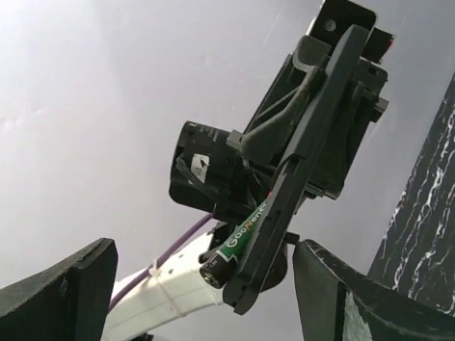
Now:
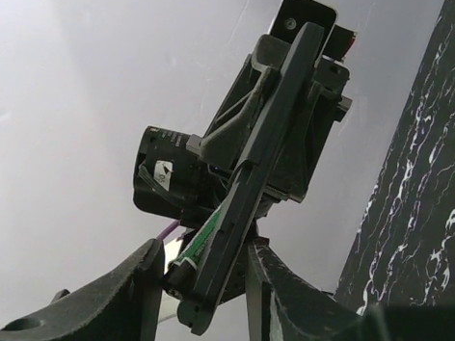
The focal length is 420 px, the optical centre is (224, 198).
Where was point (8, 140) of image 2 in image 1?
[44, 133]
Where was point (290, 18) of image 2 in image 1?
[330, 20]
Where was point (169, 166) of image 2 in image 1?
[206, 159]
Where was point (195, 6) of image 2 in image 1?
[230, 9]
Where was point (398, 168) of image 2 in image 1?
[428, 175]
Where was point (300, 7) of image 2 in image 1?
[340, 9]
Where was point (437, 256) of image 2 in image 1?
out of view
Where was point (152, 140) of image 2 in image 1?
[190, 134]
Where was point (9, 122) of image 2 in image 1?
[46, 116]
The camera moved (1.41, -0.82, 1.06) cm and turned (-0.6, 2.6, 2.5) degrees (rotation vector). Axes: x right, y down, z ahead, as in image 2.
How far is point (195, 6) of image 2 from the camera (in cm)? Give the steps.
In image 1: (230, 9)
Lens distortion: small
Corrected for the turn = (230, 9) rotated by (0.6, -2.6, -2.5) degrees = (203, 4)
Disparity in x = 203 - 195 = 8 px, too small to triangulate
Estimated depth ~ 71.5 cm
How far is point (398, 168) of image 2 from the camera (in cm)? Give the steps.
In image 1: (428, 175)
Lens distortion: small
Corrected for the turn = (428, 175) rotated by (0.6, -2.6, -2.5) degrees = (404, 163)
Disparity in x = 404 - 398 = 6 px, too small to triangulate
Estimated depth ~ 67.9 cm
